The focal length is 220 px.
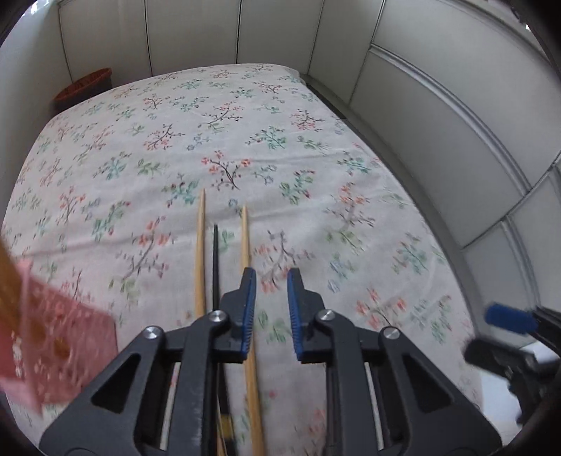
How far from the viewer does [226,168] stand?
22.0 centimetres

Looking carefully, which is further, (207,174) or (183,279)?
(207,174)

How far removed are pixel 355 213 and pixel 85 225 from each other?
283 mm

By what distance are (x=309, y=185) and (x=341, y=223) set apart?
53 millimetres

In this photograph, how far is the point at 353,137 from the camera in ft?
0.93

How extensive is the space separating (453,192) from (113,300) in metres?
0.78

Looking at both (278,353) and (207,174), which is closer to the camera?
(278,353)

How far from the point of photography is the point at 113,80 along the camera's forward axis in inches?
23.63

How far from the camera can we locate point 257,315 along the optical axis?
14.8 centimetres

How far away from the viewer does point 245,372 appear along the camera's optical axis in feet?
0.40

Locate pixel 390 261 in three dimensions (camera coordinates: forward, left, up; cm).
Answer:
(18.1, -11.4, -3.9)

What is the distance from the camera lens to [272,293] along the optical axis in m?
0.16

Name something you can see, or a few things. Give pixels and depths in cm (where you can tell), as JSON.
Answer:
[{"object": "pink basket", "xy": [53, 344]}, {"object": "black chopstick", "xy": [215, 260], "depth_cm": 16.6}, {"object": "floral tablecloth", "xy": [245, 147], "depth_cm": 24.0}]

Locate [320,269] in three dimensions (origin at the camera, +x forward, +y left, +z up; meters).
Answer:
(0.172, -0.041, -0.040)

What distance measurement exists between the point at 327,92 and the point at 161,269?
3.641 feet

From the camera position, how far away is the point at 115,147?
220mm

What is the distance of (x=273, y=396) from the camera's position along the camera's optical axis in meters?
0.12

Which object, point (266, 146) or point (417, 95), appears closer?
point (266, 146)
